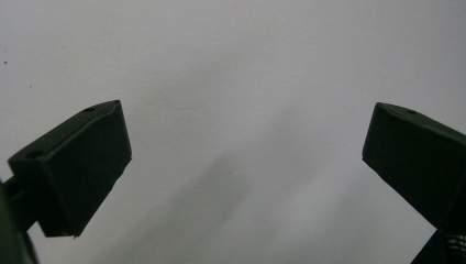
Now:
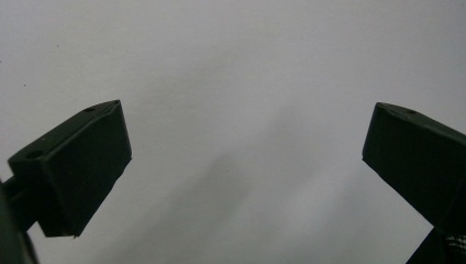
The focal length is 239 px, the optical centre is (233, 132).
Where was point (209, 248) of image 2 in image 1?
[210, 248]
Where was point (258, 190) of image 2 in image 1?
[260, 191]
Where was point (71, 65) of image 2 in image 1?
[76, 67]
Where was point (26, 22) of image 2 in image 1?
[33, 25]
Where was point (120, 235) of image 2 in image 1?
[121, 235]
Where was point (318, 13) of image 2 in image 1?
[318, 18]
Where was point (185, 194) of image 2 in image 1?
[186, 194]
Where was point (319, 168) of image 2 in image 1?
[320, 170]
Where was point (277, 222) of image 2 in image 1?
[278, 223]
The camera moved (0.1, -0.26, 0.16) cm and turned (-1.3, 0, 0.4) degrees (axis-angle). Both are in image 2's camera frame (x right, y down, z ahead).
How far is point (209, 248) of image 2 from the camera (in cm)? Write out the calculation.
In image 1: (210, 248)
Lens distortion: small
With the camera's turn undone = (210, 248) rotated by (1.3, 0, -0.4) degrees = (211, 242)
Shift in y = 242 - 248 = -6 px, too small to triangulate
Depth: about 13.1 cm
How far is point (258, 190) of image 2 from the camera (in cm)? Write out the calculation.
In image 1: (260, 191)
Lens distortion: small
With the camera's turn undone = (260, 191) rotated by (1.3, 0, -0.4) degrees = (260, 185)
Shift in y = 185 - 190 = -5 px, too small to triangulate
Depth: about 14.3 cm
